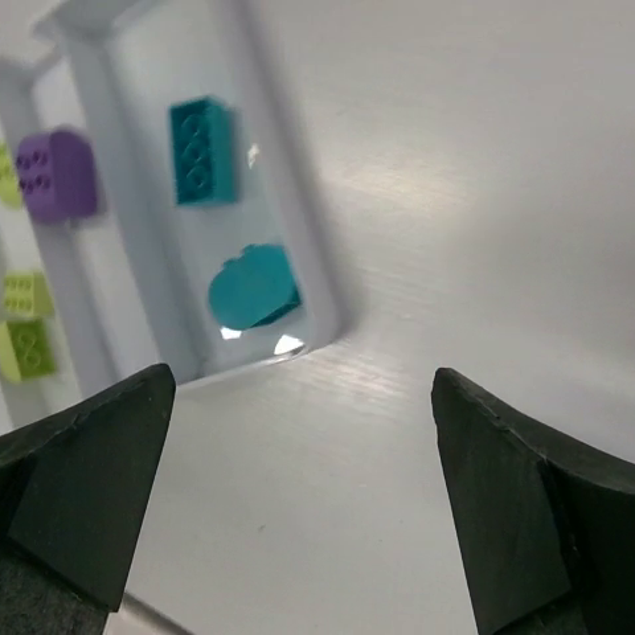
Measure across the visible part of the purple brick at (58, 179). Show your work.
Actual size ~ 5.7 cm
Edge pixels: (49, 133), (66, 218)
Apparent size = sqrt((66 - 49)**2 + (218 - 133)**2) = 87 px
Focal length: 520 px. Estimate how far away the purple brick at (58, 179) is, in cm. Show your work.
Depth = focal length * actual size / apparent size = 520 * 5.7 / 87 = 34.1 cm
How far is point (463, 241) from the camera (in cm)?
28.8
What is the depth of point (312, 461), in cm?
33.5
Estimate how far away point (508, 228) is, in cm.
27.8
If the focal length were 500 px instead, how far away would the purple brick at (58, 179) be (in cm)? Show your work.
Depth = focal length * actual size / apparent size = 500 * 5.7 / 87 = 32.8 cm
